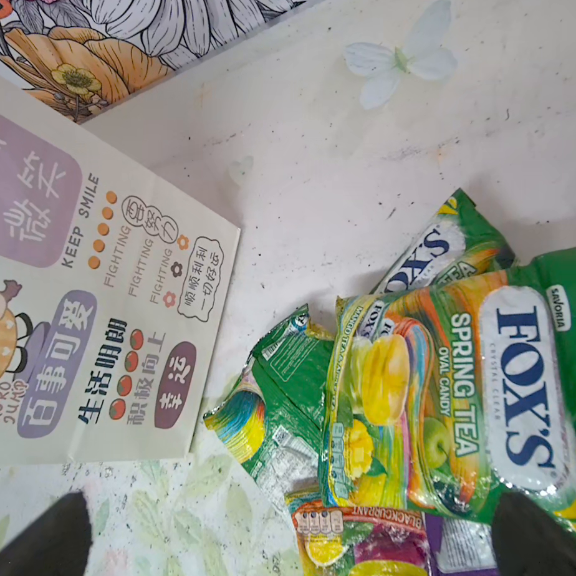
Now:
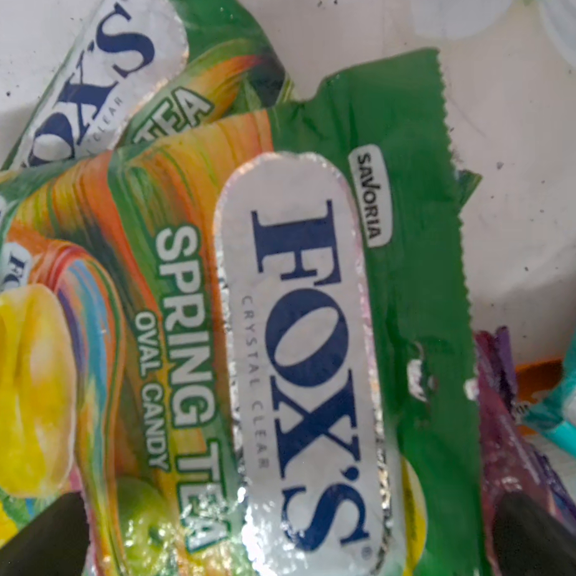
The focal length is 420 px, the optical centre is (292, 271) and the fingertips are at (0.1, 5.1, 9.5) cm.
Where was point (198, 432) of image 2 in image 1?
[465, 400]
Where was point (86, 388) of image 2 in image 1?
[414, 377]
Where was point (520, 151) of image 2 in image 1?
out of view
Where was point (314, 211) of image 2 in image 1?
[527, 310]
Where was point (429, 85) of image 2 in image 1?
out of view
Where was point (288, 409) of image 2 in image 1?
[511, 394]
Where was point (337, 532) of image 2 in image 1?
[536, 459]
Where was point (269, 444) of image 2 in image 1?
[500, 409]
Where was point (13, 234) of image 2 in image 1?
[387, 315]
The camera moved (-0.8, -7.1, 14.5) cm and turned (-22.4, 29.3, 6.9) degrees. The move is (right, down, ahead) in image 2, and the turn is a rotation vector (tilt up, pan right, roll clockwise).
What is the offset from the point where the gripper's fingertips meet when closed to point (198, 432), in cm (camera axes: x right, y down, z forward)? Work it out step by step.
Same point in image 1: (465, 400)
Lens distortion: small
Without the rotation = (465, 400) rotated by (22.4, -29.3, -6.9) degrees = (240, 219)
Disparity in y = 219 - 432 = -213 px
Pixels from centre = 219 - 271 = -52 px
Depth = (focal length × move down - pixels from centre × move ahead) / disparity = (420 × (-7.1) - (-52) × 14.5) / (-213) = (-2982 - (-754)) / (-213) = -2228 / (-213) = 10.5 cm
Right of the camera ≈ -2.4 cm
Down from the camera ≈ 3.8 cm
Offset = (right, down, depth) - fingertips = (-2.4, 3.8, 10.5) - (0.1, 5.1, 9.5) = (-2.5, -1.3, 1.0) cm
Would the fingertips close on that exact spot? maybe
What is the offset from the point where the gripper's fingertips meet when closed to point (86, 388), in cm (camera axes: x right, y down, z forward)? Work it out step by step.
Same point in image 1: (414, 377)
Lens distortion: small
Without the rotation = (414, 377) rotated by (22.4, -29.3, -6.9) degrees = (193, 205)
Disparity in y = 205 - 388 = -183 px
Pixels from centre = 205 - 271 = -66 px
Depth = (focal length × move down - pixels from centre × move ahead) / disparity = (420 × (-7.1) - (-66) × 14.5) / (-183) = (-2982 - (-957)) / (-183) = -2025 / (-183) = 11.1 cm
Right of the camera ≈ -5.4 cm
Down from the camera ≈ 2.8 cm
Offset = (right, down, depth) - fingertips = (-5.4, 2.8, 11.1) - (0.1, 5.1, 9.5) = (-5.5, -2.3, 1.6) cm
Would the fingertips close on that exact spot? no
